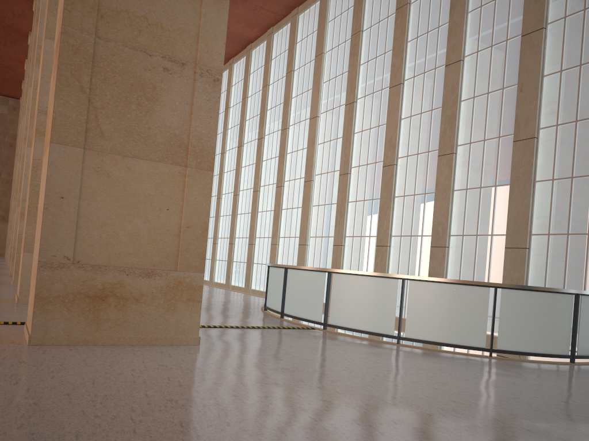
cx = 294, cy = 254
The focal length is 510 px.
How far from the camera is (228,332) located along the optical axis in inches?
490

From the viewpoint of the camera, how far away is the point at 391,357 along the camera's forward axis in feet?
35.4

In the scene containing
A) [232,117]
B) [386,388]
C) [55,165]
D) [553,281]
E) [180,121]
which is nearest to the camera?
[386,388]

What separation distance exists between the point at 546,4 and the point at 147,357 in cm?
1609

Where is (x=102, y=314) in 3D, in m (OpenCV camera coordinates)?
(-3.51, 1.11, 9.32)

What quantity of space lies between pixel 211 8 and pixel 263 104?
23959 millimetres

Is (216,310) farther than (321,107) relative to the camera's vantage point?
No

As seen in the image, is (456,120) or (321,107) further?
(321,107)

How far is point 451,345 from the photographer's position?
40.1ft

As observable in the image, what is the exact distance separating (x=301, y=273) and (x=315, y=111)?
48.5 feet

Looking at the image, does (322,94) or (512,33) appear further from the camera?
(322,94)

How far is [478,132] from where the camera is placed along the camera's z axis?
18.1 metres

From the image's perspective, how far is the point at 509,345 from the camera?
12.0m

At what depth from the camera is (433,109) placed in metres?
20.1

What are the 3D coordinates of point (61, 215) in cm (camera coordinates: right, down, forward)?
(-409, -68, 893)

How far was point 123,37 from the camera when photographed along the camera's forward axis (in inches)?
371

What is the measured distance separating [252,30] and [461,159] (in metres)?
21.3

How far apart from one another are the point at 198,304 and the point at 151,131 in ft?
11.5

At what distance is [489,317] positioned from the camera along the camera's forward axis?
1704 centimetres

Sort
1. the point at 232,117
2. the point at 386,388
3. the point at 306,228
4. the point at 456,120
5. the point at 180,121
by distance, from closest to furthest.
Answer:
the point at 386,388 < the point at 180,121 < the point at 456,120 < the point at 306,228 < the point at 232,117

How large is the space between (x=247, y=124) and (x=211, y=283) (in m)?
12.2

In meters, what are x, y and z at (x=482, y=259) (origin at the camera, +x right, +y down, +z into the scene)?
(6.46, 0.19, 17.52)

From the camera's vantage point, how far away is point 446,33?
65.4 ft
